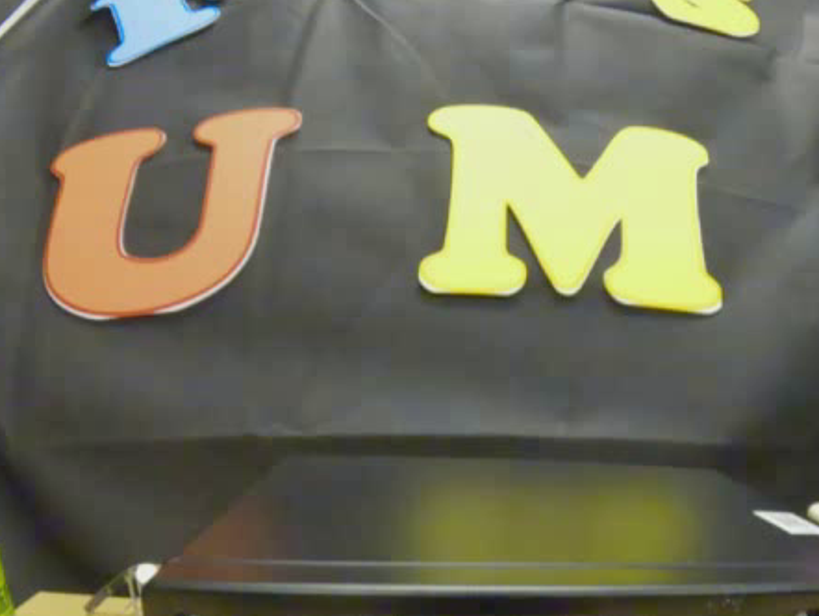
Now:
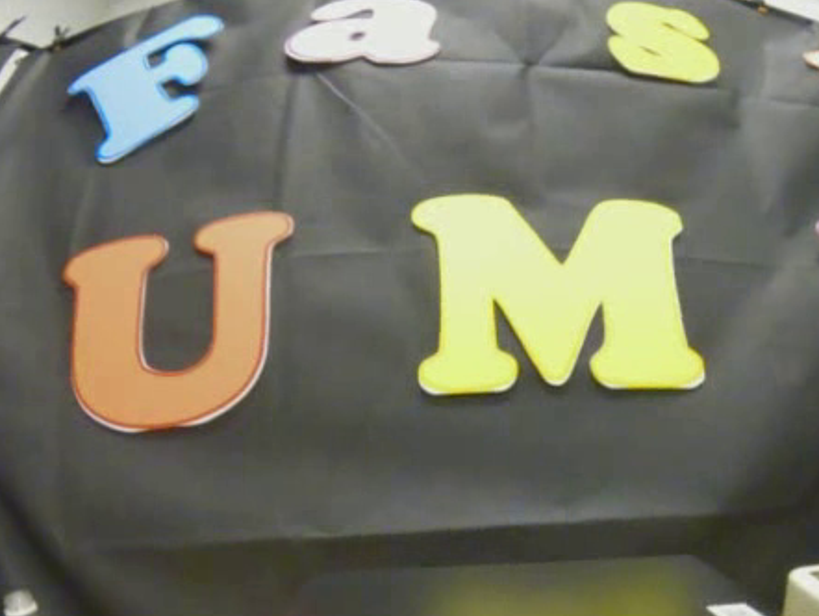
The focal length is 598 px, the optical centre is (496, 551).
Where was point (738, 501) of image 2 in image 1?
[746, 435]
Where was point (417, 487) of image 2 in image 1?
[404, 390]
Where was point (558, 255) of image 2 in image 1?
[579, 169]
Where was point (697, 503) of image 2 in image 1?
[704, 432]
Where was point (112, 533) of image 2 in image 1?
[65, 431]
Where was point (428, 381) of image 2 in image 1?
[429, 278]
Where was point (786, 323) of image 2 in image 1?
[807, 265]
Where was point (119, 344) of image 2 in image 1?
[98, 231]
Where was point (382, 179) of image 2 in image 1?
[402, 86]
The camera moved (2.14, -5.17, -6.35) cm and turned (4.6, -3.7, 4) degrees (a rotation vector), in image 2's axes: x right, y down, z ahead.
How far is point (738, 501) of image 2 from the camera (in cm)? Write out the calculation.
Same point in image 1: (746, 435)
Lens distortion: too large to triangulate
Depth: about 69.4 cm
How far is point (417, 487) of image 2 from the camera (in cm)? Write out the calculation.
Same point in image 1: (404, 390)
Lens distortion: too large to triangulate
Depth: about 66.3 cm
